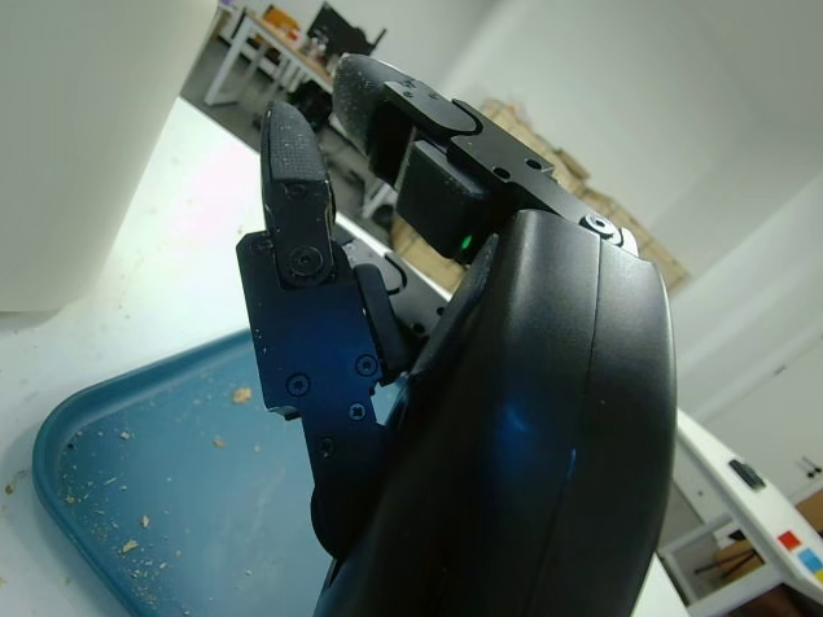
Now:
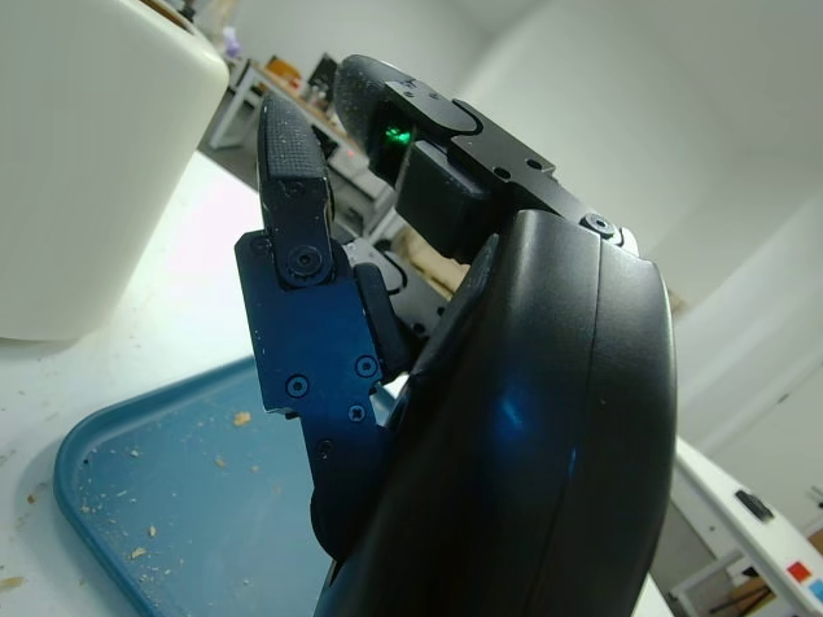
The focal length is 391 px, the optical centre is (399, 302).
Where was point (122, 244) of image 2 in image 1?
[100, 203]
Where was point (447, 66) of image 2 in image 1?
[455, 18]
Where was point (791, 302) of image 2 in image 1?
[796, 275]
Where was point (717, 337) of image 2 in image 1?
[719, 309]
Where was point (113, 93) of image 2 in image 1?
[78, 18]
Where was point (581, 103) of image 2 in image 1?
[595, 61]
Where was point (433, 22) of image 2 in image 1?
out of view
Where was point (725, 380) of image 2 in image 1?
[723, 351]
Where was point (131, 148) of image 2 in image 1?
[103, 87]
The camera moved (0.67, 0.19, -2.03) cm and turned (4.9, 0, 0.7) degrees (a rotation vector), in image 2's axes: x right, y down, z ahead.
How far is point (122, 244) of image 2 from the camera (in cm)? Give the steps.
Match in image 1: (100, 203)
Lens distortion: small
Corrected for the turn = (100, 203) rotated by (-4.9, 0, -0.7) degrees = (104, 241)
Disparity in x = 104 - 122 = -18 px
Pixels from centre = 104 - 399 = -295 px
Depth = (focal length × move right - pixels from centre × move ahead) / disparity = (391 × 0.67 - (-295) × (-2.03)) / (-18) = (261.97 - 598.85) / (-18) = -336.88 / (-18) = 18.7 cm
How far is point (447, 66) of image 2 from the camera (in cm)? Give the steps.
Match in image 1: (455, 18)
Lens distortion: small
Corrected for the turn = (455, 18) rotated by (-4.9, 0, -0.7) degrees = (449, 66)
Disparity in x = 449 - 447 = 2 px, too small to triangulate
Depth by eye ≈ 274.7 cm
